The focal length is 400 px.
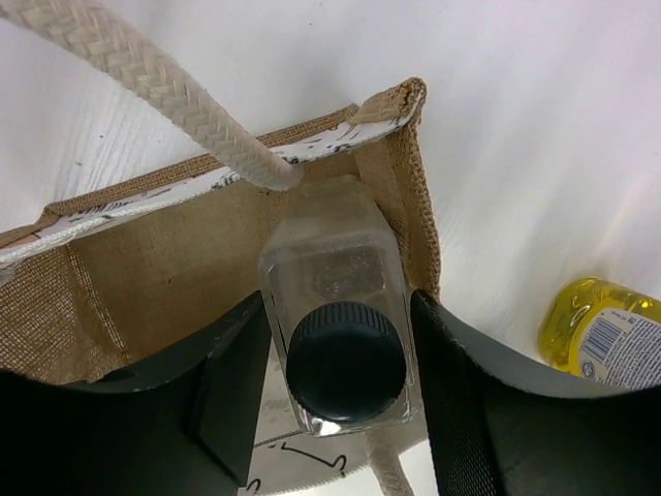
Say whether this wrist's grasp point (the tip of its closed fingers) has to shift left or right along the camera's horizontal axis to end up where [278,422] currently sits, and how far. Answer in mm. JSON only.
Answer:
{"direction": "left", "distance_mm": 28}

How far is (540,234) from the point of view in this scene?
0.30 m

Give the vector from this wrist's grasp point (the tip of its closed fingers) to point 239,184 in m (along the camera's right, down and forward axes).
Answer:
(-0.066, -0.062, 0.122)

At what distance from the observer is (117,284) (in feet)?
0.92

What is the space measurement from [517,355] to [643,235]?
0.30m

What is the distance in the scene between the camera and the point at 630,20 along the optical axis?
266 millimetres

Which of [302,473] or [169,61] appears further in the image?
[302,473]

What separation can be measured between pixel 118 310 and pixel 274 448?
0.582 feet

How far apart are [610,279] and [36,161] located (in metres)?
0.43

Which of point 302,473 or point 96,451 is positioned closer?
point 96,451

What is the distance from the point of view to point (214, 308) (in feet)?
0.96

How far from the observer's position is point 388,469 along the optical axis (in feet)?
0.49

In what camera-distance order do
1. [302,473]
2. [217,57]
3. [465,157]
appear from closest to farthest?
[302,473], [217,57], [465,157]

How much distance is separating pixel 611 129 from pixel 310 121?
0.22m

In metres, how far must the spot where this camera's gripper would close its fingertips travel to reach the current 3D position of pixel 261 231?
0.15

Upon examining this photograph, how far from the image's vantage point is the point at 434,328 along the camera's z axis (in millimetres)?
112

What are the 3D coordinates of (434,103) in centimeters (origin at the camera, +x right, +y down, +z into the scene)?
(6.6, -9.7, 27.0)

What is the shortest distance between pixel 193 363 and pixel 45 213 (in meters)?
0.25

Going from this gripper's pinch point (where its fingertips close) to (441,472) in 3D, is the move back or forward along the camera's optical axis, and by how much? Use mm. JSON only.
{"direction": "back", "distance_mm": 44}

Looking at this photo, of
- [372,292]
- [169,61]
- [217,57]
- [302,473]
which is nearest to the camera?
[169,61]

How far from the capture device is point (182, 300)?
0.29 meters

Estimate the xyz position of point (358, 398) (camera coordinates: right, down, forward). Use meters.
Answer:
(0.007, 0.044, 0.117)

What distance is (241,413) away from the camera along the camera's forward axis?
10.6 cm

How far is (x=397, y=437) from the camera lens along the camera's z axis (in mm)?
155

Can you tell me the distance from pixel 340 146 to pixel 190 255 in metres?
0.19

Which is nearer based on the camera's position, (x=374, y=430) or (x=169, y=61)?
(x=169, y=61)

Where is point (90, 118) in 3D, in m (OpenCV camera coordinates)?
(-0.156, -0.083, 0.254)
